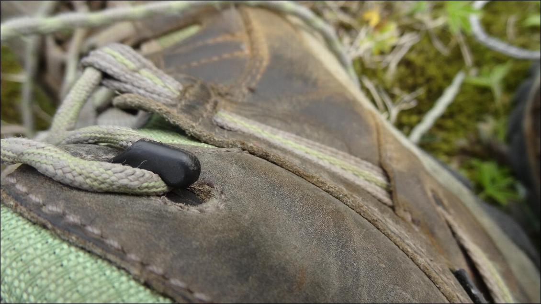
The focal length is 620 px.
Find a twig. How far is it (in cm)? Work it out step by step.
Location: (437, 108)
Edge pixels: (411, 141), (465, 73)
Apparent size = sqrt((465 - 411)^2 + (141 - 73)^2) = 87 px
True size: about 4.0 cm
Depth = focal length * true size / apparent size = 620 * 4.0 / 87 = 28.5 cm
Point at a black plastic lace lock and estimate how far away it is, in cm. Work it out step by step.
Location: (162, 162)
Edge pixels: (119, 153), (199, 172)
Apparent size = sqrt((199 - 119)^2 + (172 - 153)^2) = 82 px
True size: about 2.0 cm
Depth = focal length * true size / apparent size = 620 * 2.0 / 82 = 15.1 cm
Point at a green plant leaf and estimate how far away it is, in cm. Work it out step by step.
Location: (494, 182)
Edge pixels: (472, 160), (515, 199)
Apparent size = sqrt((515 - 472)^2 + (199 - 160)^2) = 58 px
True size: about 2.7 cm
Depth = focal length * true size / apparent size = 620 * 2.7 / 58 = 28.9 cm
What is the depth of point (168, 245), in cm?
14.5
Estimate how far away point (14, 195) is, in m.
0.15
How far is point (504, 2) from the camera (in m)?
0.31
